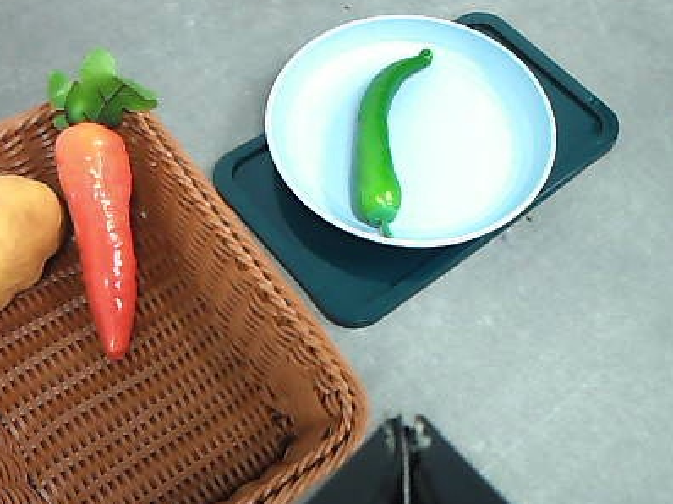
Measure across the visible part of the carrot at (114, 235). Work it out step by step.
Physical span ≈ 17.8 cm
Opposite edges: (97, 49), (125, 352)
Span in the image = √((125 - 97)² + (352 - 49)²) = 304 px
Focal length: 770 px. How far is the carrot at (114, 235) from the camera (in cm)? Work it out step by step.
Depth = focal length × physical span / span in the image = 770 × 17.8 / 304 = 45.1 cm
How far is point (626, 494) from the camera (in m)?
0.431
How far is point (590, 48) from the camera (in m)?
0.598
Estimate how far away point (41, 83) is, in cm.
56.3
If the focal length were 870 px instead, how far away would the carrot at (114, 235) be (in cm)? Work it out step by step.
Depth = focal length × physical span / span in the image = 870 × 17.8 / 304 = 50.9 cm
